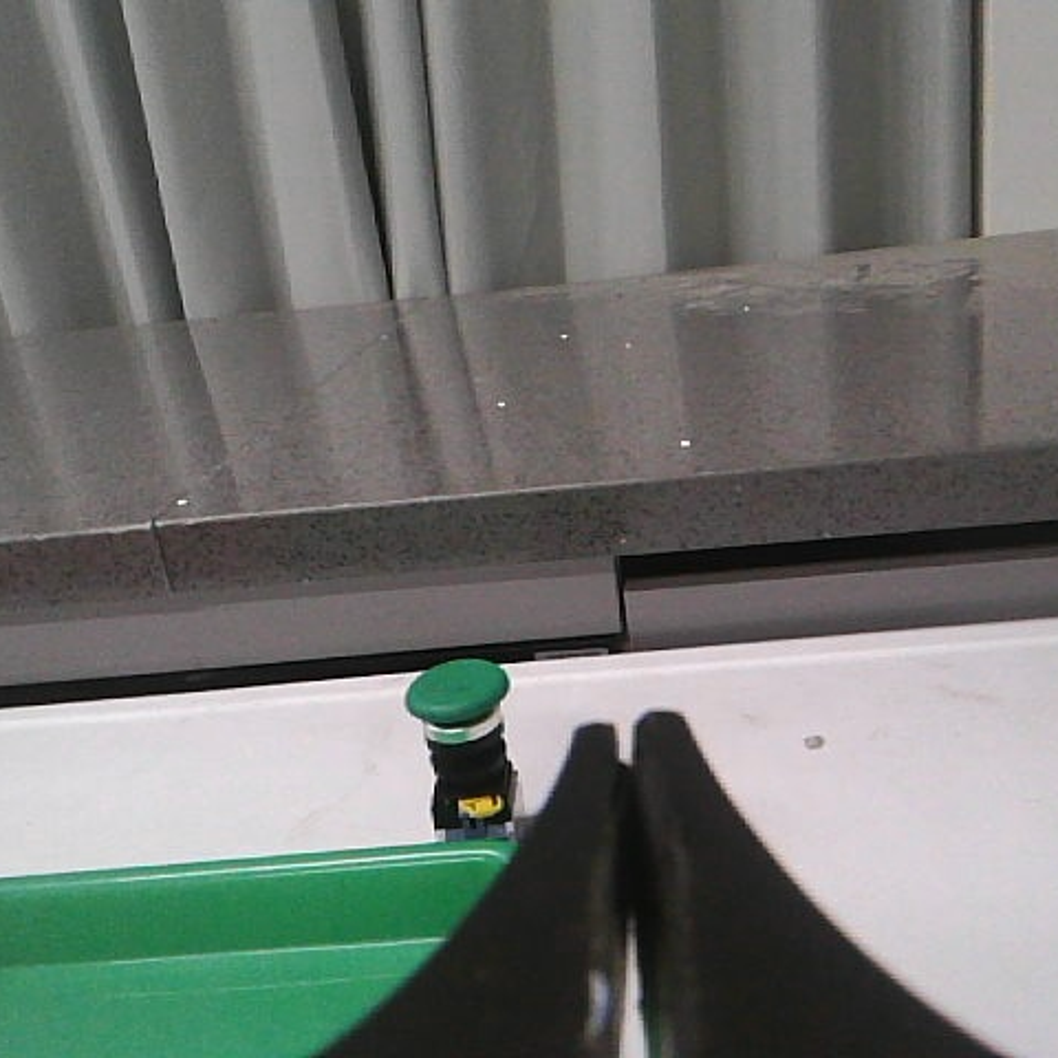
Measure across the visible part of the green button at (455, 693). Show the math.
Real span ≈ 3.6 cm
Edge pixels: (408, 693), (505, 693)
Span in the image = 505 - 408 = 97 px
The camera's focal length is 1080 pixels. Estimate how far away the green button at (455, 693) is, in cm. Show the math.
Distance = focal length × real span / span in the image = 1080 × 3.6 / 97 = 40.1 cm
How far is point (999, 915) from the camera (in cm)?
37.0
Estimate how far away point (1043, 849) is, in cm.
39.8
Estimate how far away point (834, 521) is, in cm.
52.8
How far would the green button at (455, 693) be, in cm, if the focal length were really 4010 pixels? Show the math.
Distance = focal length × real span / span in the image = 4010 × 3.6 / 97 = 148.8 cm
